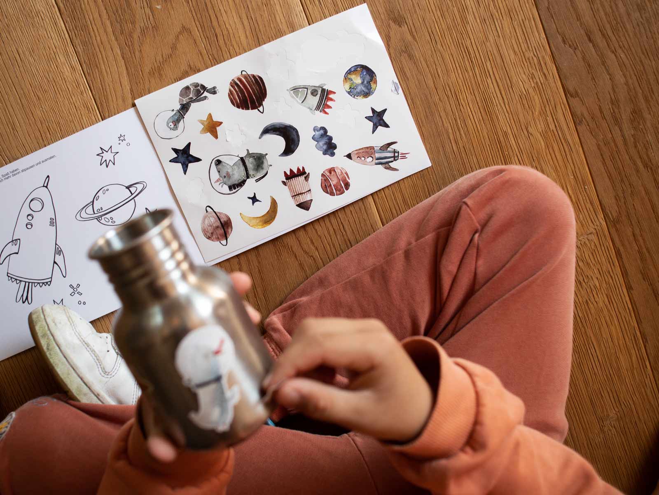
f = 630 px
Of the white sneaker at [82, 357] and the stainless steel water bottle at [184, 335], the one sitting further away is the white sneaker.
The camera is separated from the coloring page at [284, 135] by 581 mm.
The photo places the surface at [538, 319] at a depth of 479 mm.
The camera is separated from the surface at [67, 186] by 581 mm.
The camera is separated from the surface at [436, 148] by 598 mm.
The camera sees the surface at [605, 296] at a depth of 619 mm.
The coloring page at [284, 135] and the surface at [605, 296] are 350 mm apart.
